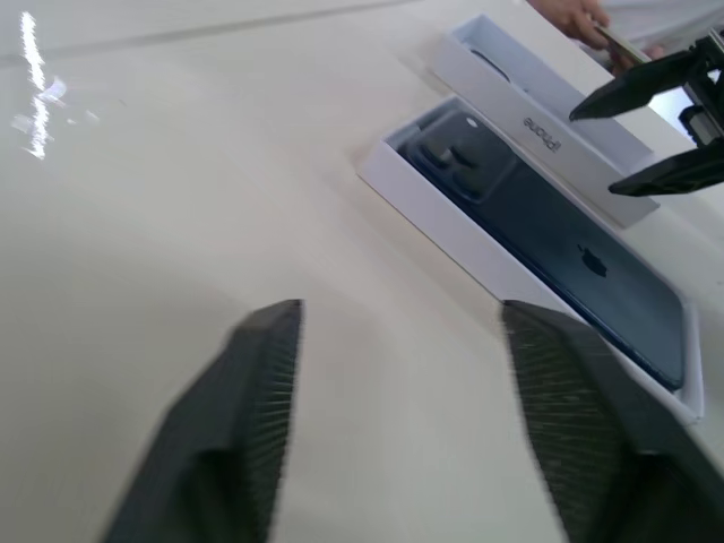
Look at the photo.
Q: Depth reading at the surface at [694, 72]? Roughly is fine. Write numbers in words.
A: Twenty-five centimetres.
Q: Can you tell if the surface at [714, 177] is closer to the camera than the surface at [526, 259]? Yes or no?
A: No.
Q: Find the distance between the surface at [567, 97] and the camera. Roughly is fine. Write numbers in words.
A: Thirty-three centimetres.
